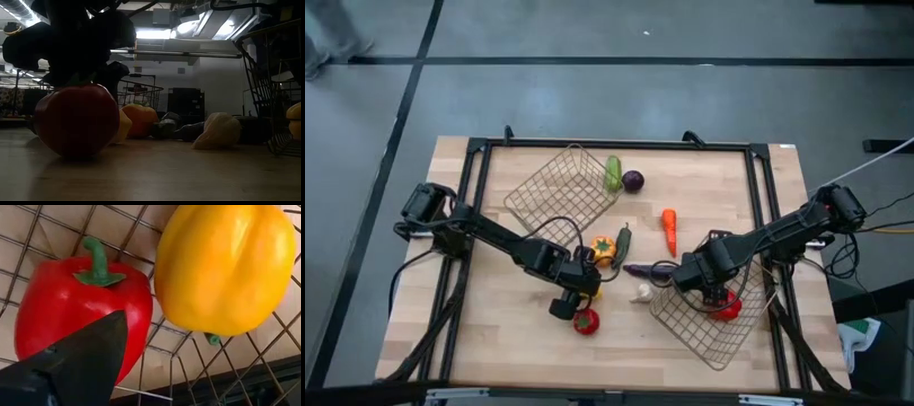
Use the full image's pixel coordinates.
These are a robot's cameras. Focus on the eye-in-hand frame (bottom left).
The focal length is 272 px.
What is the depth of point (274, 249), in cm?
13.3
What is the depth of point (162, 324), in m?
0.236
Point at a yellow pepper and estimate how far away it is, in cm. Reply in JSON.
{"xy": [225, 259], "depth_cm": 13.3}
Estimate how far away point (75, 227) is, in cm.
18.0
